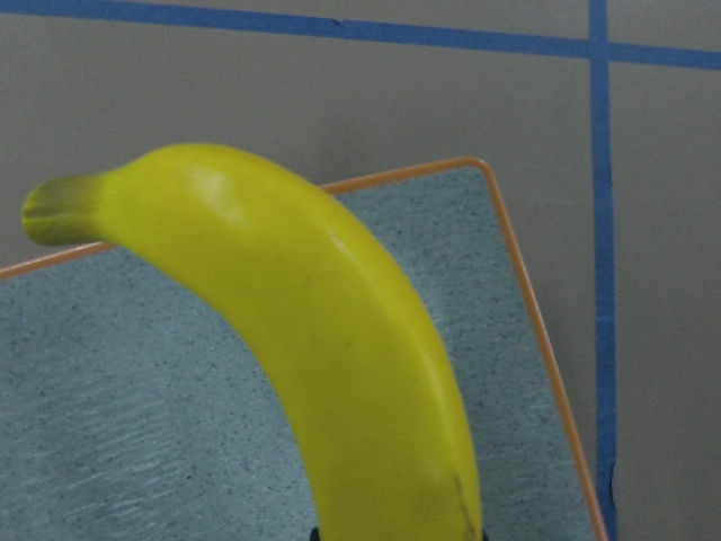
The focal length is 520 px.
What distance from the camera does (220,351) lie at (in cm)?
19.4

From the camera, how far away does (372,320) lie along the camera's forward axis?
0.109m

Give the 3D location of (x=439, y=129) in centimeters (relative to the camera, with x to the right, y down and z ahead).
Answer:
(3.9, -7.1, 25.8)

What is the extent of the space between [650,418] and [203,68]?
0.905ft

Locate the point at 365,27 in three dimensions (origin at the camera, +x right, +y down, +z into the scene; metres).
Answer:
(0.002, -0.121, 0.259)

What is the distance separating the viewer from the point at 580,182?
0.262 meters

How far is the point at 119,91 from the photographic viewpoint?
0.807 ft

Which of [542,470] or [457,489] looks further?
[542,470]

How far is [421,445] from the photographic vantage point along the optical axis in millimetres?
105

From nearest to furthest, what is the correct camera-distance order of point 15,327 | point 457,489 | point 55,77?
point 457,489 → point 15,327 → point 55,77

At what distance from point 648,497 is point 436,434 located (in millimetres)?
207

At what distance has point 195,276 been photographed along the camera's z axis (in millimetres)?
121

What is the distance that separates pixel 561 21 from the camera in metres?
0.268

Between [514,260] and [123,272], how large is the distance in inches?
5.54

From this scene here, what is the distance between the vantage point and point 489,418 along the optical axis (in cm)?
19.8

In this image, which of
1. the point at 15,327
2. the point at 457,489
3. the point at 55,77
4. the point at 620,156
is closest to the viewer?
the point at 457,489

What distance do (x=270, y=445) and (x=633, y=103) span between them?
24.2cm

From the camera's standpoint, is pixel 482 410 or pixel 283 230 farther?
pixel 482 410

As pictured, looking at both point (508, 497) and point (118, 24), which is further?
point (118, 24)

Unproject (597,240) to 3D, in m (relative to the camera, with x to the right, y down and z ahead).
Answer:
(0.118, -0.016, 0.260)

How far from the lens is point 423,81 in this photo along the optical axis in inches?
10.19

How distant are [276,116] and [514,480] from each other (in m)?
0.190

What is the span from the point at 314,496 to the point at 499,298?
107mm
